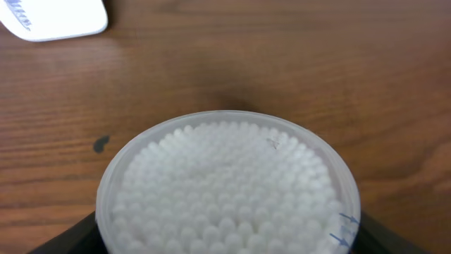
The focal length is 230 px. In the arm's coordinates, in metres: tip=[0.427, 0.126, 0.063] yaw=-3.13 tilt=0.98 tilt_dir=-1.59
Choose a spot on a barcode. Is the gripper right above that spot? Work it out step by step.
Barcode: pixel (19, 14)
Where the gripper would land: (222, 209)
Offset right in the image ≈ -0.182 m
Offset up in the image ≈ 0.171 m
Image right, in the arm's axes = (cos(yaw), sin(yaw)) = (cos(-3.13), sin(-3.13)) = (-1.000, -0.012)
Image up, in the arm's axes = (-sin(yaw), cos(yaw)) = (0.012, -1.000)
Move = offset right × image right + offset up × image up = -0.182 × (-1.000, -0.012) + 0.171 × (0.012, -1.000) = (0.184, -0.169) m
New position = tip + move = (0.427, 0.126) + (0.184, -0.169) = (0.611, -0.043) m
Distance to move = √(0.184² + (-0.169)²) = 0.250 m
Lined up (within 0.02 m)? 0.250 ≥ 0.02, so no
